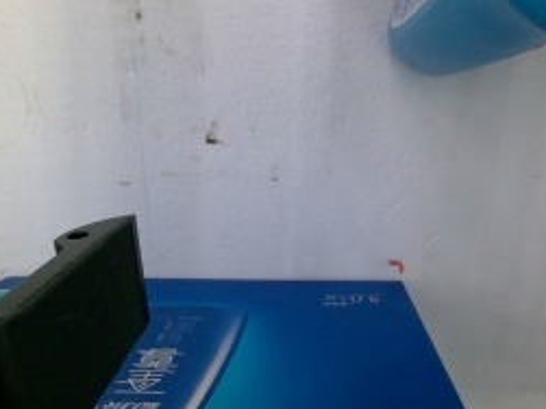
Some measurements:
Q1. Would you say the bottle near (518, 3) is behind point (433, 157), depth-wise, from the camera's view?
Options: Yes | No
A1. No

